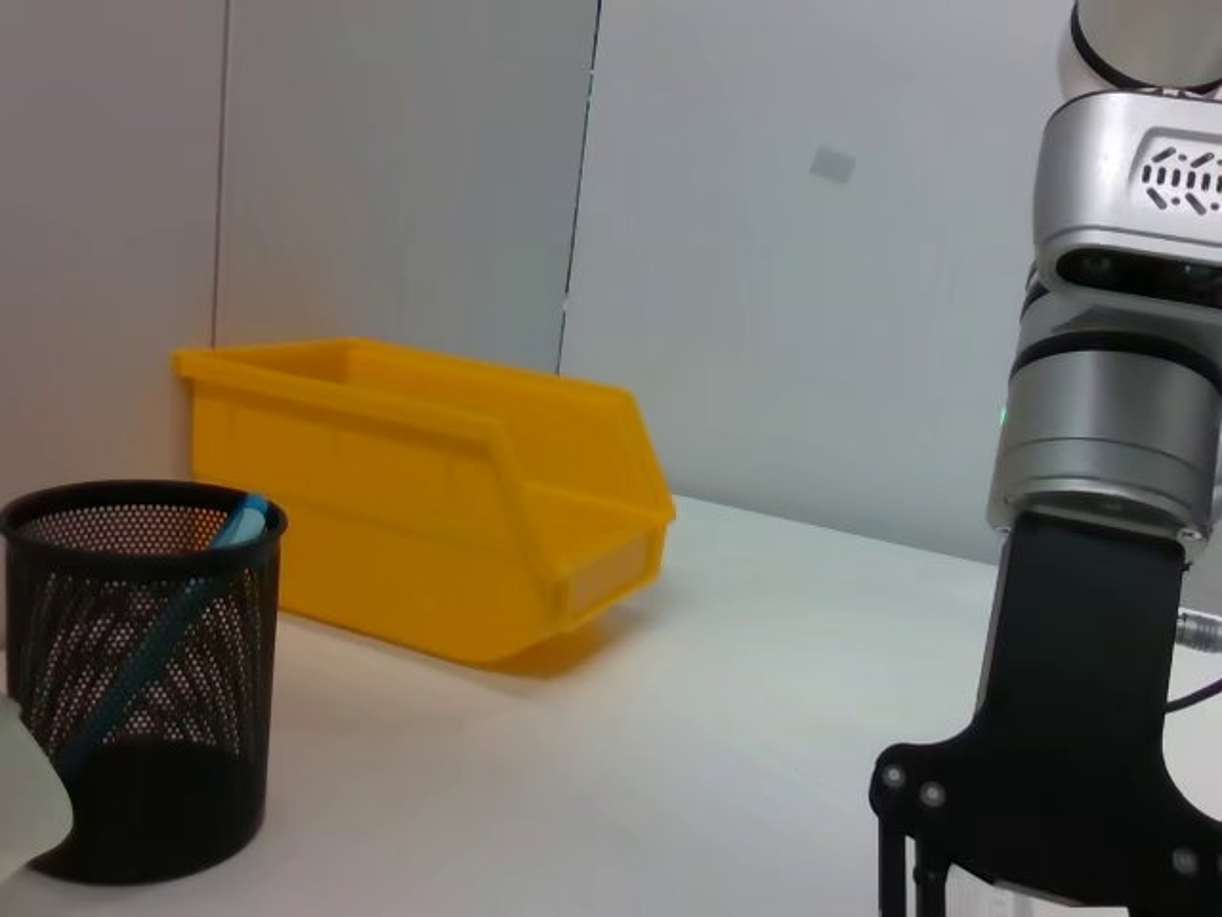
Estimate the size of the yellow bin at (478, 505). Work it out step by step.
True span: about 23.5 cm
Edge pixels: (193, 458), (660, 547)
Span in the image = sqrt((660 - 193)^2 + (547 - 458)^2) = 475 px
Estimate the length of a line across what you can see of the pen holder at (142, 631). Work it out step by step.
True span: about 12.8 cm
Edge pixels: (143, 482), (143, 881)
Span in the image = 881 - 482 = 399 px
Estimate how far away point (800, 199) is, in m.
0.862
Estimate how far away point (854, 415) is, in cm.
87.5
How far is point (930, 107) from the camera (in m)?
0.819
